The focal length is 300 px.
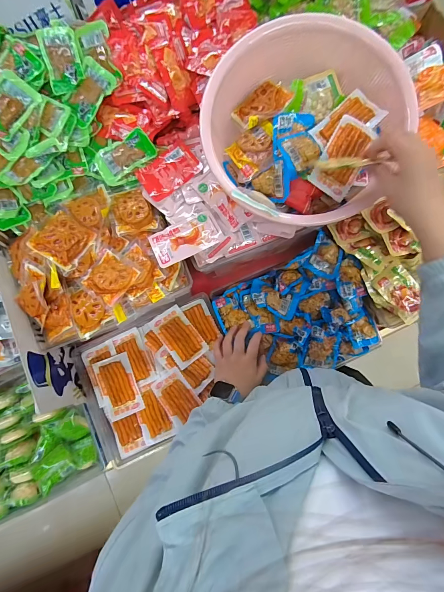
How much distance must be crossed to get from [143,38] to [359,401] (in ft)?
2.203

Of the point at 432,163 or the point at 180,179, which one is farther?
the point at 180,179

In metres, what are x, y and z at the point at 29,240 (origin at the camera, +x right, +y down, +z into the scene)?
(-0.332, -0.096, 0.516)

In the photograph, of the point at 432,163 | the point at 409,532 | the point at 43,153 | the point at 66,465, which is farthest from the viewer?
the point at 66,465

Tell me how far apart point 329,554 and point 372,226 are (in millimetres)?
561

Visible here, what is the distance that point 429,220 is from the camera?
0.361 meters

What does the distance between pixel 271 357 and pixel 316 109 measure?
1.495 feet

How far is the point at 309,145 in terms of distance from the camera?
18.63 inches

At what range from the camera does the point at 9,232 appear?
573 millimetres

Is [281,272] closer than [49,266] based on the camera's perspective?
No

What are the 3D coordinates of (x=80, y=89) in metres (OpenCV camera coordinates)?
(-0.251, -0.366, 0.532)

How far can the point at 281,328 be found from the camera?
2.003 feet

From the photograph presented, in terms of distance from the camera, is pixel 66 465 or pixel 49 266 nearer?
pixel 49 266

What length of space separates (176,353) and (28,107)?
0.506 m

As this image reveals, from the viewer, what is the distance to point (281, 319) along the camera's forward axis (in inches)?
24.15

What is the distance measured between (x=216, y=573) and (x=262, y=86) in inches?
25.51

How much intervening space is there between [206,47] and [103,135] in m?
0.245

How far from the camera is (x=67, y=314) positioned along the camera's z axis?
1.709 ft

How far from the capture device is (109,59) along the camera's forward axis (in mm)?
535

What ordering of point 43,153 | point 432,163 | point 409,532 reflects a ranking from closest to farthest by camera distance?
point 409,532 → point 432,163 → point 43,153

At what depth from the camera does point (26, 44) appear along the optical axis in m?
0.518

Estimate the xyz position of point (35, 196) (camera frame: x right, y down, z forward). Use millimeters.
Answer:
(-340, -181, 545)

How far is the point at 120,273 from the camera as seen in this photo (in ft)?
1.734
